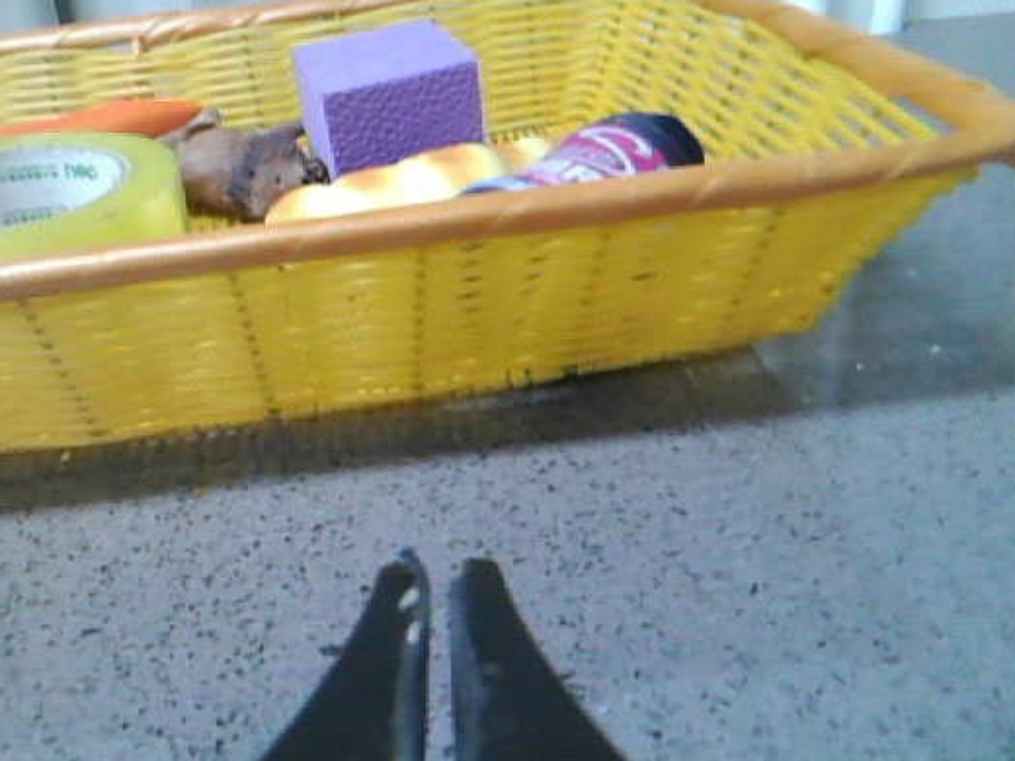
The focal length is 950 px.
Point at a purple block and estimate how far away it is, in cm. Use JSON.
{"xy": [391, 92], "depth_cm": 33.8}
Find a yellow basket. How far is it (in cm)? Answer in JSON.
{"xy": [834, 131], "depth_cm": 27.3}
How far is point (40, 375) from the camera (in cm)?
22.5
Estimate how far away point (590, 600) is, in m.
0.203
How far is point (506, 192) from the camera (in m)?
0.203
